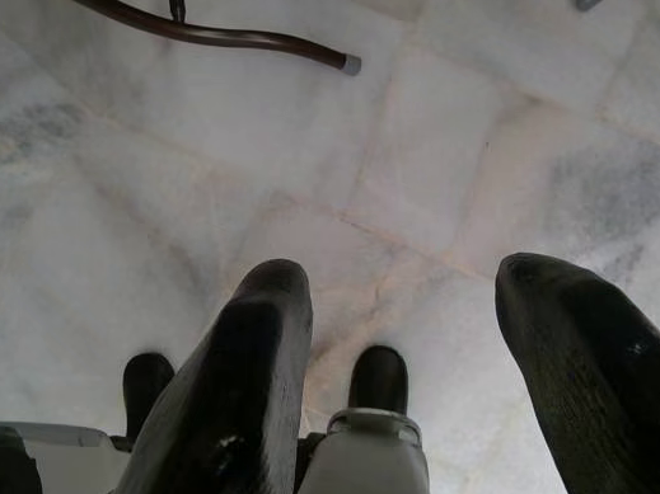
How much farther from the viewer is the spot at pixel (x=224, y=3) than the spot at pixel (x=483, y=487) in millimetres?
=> 105 mm
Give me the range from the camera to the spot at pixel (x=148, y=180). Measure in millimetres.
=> 692 mm
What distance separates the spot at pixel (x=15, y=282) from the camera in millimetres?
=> 697 mm
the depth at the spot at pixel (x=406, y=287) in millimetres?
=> 637 mm
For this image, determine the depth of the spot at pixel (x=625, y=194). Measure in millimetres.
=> 620 mm
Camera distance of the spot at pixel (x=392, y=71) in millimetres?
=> 667 mm
